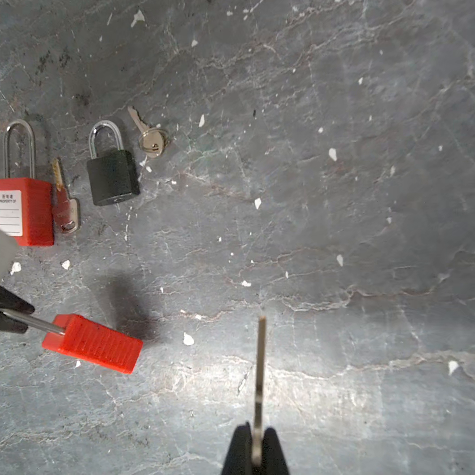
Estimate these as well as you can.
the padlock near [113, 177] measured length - 0.055 meters
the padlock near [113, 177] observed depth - 0.202 meters
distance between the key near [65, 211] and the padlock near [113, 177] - 0.054 meters
